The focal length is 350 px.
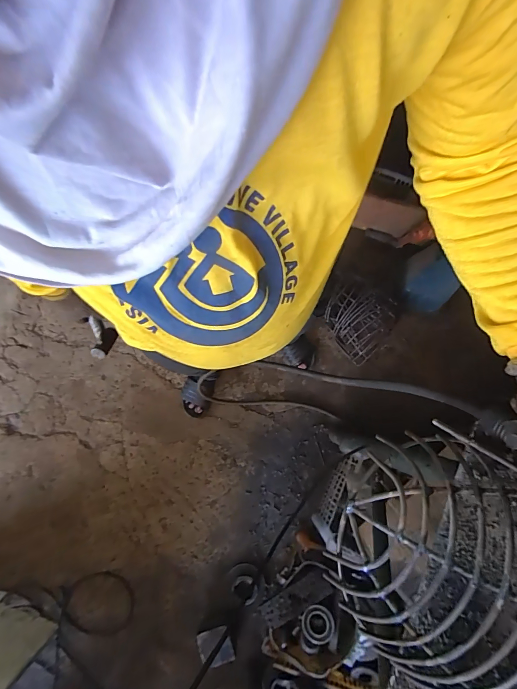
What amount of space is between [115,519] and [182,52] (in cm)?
132.9

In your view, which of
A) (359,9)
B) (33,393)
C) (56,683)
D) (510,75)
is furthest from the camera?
(33,393)

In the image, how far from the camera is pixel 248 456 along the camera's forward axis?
1.225 metres

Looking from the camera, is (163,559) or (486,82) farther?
(163,559)

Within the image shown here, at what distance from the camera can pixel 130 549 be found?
116.3 centimetres

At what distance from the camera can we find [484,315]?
0.341m

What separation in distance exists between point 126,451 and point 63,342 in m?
0.473

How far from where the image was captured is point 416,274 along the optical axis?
1.213 metres

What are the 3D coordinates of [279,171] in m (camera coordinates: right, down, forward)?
(0.013, -0.104, 0.217)

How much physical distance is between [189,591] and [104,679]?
0.396 m

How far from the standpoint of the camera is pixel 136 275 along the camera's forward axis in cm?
21.9

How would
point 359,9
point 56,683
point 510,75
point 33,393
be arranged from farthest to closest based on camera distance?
point 33,393
point 56,683
point 510,75
point 359,9

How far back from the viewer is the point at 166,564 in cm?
114.2

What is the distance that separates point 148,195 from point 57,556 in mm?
1397

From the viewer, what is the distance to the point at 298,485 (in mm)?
1203

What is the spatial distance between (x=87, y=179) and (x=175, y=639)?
4.425 feet

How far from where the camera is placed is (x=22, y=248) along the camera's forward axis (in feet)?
0.767

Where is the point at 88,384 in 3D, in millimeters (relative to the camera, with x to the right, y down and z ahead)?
(-622, 151, 1275)

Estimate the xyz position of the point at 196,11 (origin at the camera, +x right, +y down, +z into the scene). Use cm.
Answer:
(-2.4, -13.0, 14.3)

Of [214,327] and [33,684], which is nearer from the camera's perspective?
[214,327]

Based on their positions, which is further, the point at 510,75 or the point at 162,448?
the point at 162,448

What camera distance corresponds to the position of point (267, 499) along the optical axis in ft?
3.909

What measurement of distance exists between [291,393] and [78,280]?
3.583 ft
